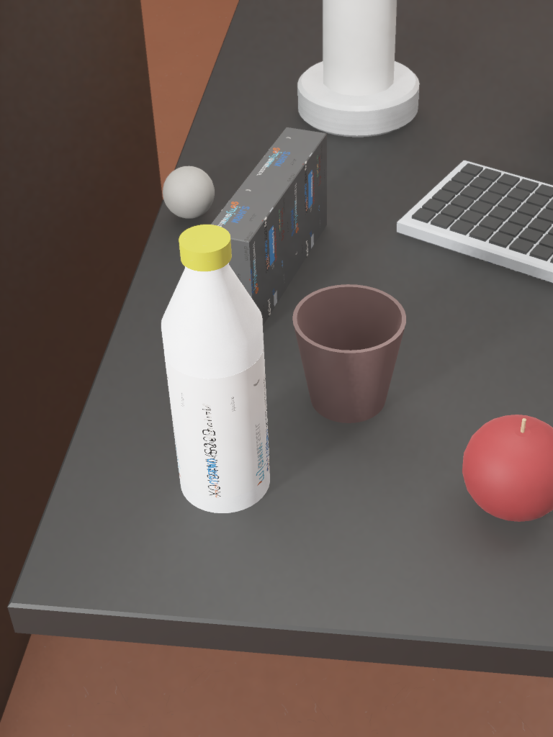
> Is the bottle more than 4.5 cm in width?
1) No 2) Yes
2
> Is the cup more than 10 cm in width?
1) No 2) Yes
1
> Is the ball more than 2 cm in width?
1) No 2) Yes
2
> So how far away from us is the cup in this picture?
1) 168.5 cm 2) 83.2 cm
2
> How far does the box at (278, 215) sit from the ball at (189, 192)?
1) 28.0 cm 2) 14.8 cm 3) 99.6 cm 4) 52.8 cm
2
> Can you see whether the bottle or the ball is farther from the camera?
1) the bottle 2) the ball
2
